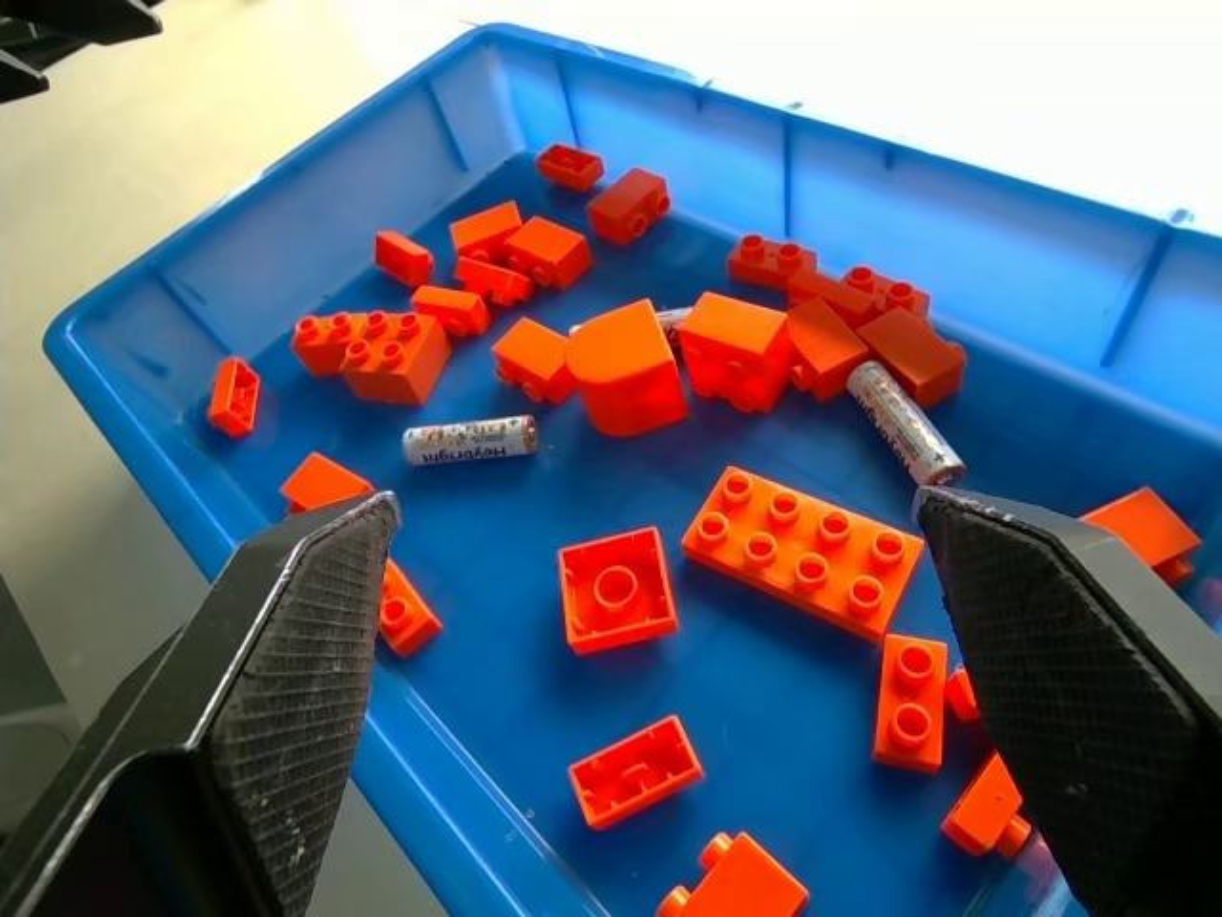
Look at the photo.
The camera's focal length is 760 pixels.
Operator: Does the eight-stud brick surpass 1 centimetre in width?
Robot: yes
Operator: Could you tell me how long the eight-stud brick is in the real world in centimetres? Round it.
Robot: 6 centimetres
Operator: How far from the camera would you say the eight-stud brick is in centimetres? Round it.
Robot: 20 centimetres
